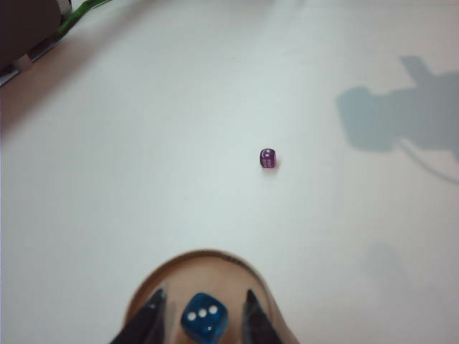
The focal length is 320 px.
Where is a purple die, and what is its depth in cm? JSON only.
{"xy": [268, 154], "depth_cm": 26.5}
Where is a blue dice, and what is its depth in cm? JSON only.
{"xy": [204, 317], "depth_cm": 10.3}
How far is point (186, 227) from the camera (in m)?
0.246
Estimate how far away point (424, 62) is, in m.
0.331
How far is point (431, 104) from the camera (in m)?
0.289
